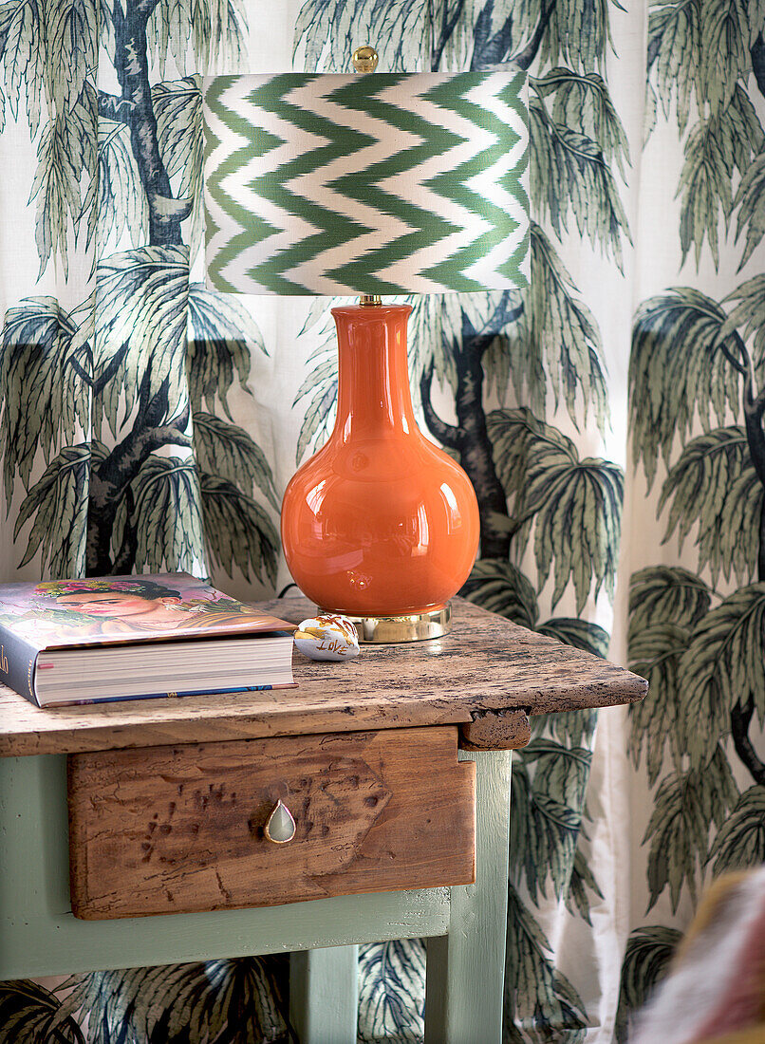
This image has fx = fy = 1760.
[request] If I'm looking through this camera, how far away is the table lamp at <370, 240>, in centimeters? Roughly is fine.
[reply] ~179 centimeters
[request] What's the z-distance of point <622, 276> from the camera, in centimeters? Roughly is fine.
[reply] ~224 centimeters
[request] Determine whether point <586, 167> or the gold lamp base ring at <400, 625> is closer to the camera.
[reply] the gold lamp base ring at <400, 625>
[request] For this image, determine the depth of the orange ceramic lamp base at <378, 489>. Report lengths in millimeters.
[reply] ~1875 millimeters
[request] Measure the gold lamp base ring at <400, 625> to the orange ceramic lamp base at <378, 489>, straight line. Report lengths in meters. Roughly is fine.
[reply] ~0.16 meters
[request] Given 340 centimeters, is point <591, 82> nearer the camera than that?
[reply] yes
